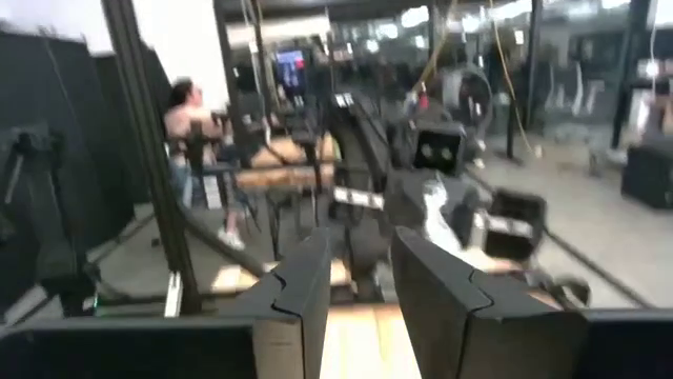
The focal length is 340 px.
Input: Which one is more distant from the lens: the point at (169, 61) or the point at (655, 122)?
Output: point at (169, 61)
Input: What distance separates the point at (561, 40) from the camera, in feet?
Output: 14.4
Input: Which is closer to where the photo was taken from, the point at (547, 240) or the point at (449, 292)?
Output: point at (449, 292)
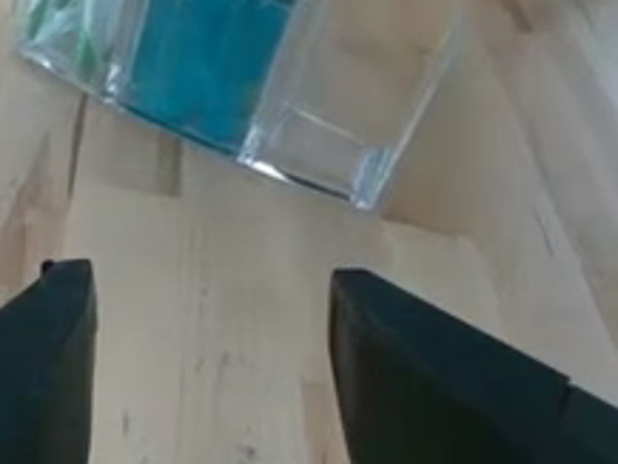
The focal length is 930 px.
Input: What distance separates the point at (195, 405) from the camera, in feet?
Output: 1.1
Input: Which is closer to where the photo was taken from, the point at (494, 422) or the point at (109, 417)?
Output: point at (494, 422)
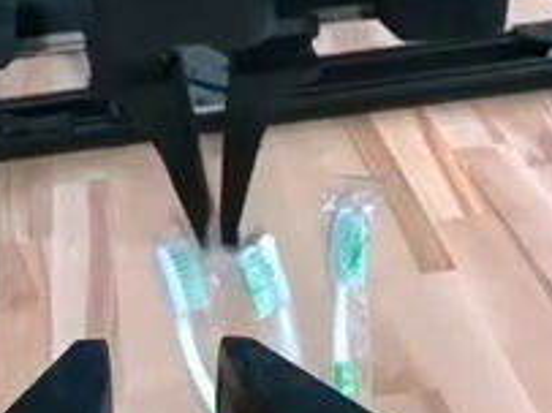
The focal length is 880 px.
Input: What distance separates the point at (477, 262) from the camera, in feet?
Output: 2.0
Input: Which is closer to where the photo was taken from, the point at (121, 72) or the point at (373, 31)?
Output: point at (121, 72)
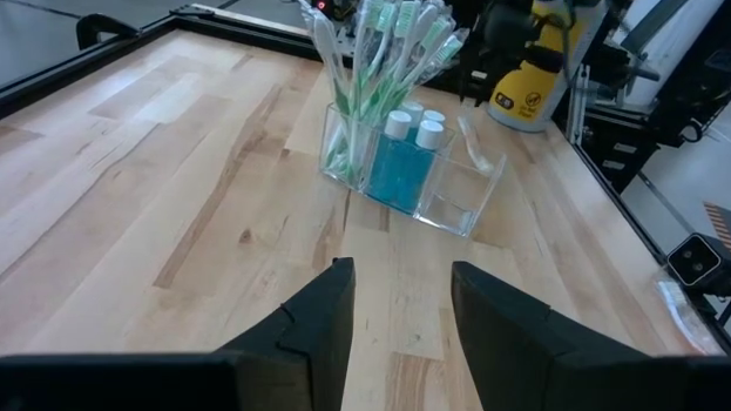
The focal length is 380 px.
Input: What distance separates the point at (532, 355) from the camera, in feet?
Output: 0.2
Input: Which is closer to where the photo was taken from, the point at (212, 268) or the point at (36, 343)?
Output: point at (36, 343)
